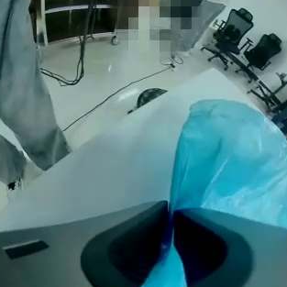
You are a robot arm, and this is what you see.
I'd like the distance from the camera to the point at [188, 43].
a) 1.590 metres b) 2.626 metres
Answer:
a) 1.590 metres
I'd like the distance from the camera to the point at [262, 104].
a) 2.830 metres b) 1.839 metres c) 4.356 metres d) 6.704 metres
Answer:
b) 1.839 metres
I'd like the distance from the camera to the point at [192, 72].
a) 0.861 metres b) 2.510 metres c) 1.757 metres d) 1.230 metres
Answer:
c) 1.757 metres
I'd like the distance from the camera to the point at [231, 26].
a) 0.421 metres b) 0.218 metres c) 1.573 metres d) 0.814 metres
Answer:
c) 1.573 metres
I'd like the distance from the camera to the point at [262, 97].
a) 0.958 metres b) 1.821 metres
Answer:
b) 1.821 metres
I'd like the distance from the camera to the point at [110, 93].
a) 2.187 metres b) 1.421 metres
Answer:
b) 1.421 metres
